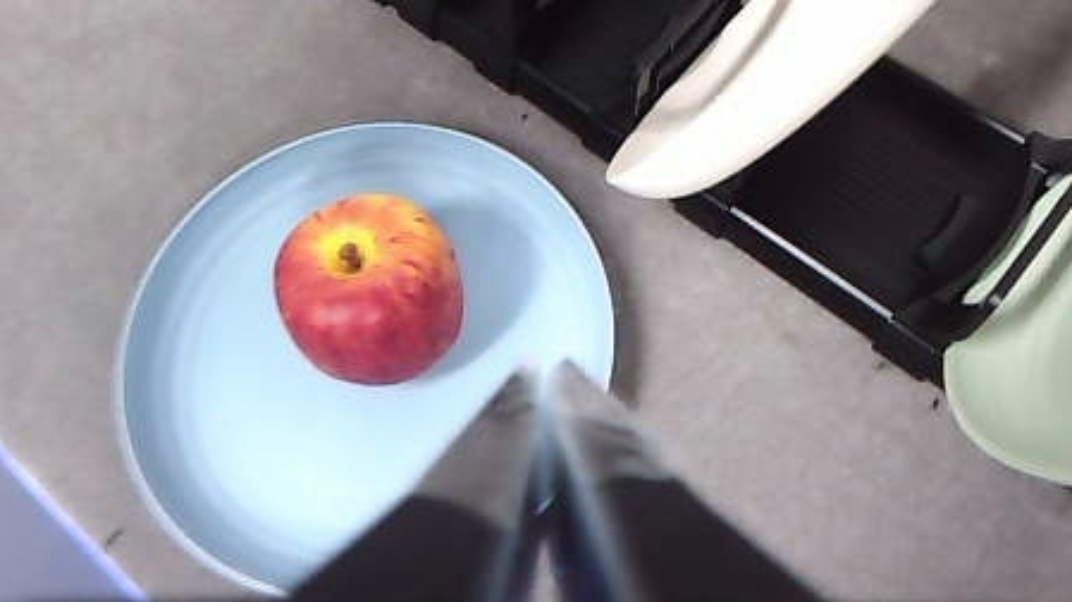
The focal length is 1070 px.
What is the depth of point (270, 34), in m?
0.53
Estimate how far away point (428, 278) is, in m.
0.40
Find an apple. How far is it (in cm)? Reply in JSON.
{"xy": [366, 273], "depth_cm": 38.9}
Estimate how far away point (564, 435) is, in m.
0.11
